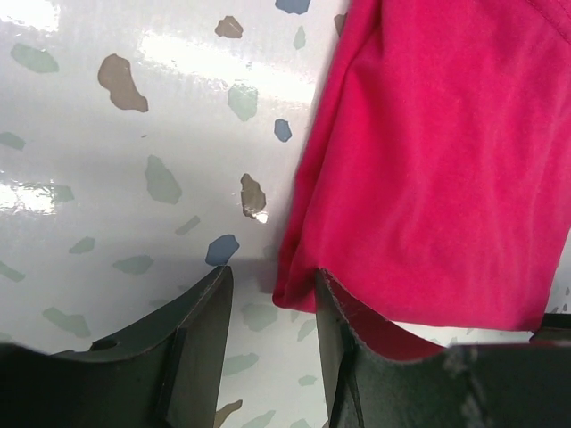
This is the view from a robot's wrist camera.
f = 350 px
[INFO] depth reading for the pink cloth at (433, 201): 7.0 in
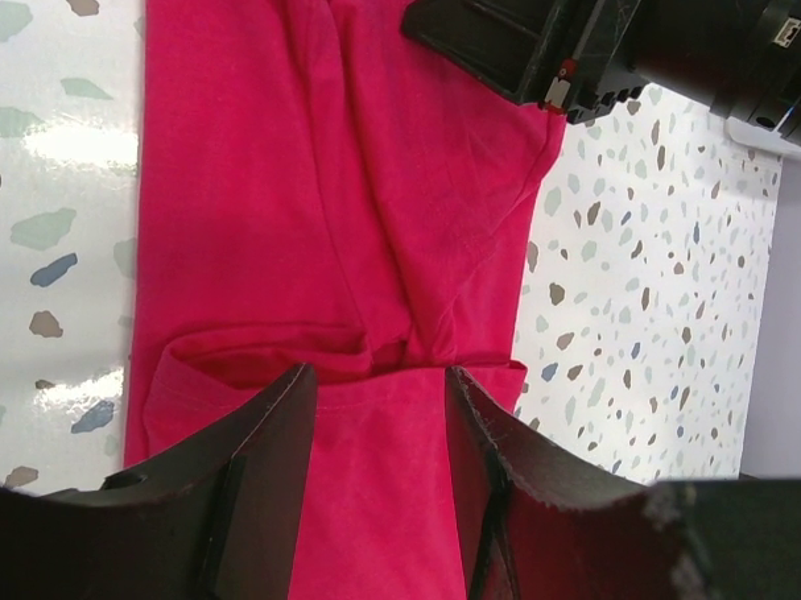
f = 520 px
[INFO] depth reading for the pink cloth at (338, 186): 9.3 in
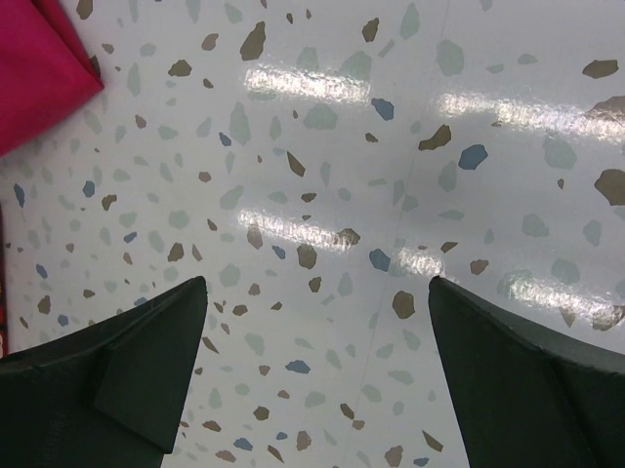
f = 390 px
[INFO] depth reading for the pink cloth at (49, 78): 10.4 in
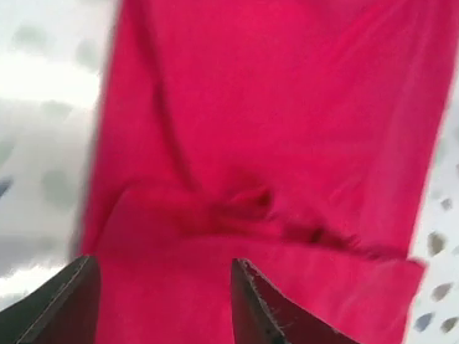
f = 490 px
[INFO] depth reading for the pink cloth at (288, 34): 9.3 in
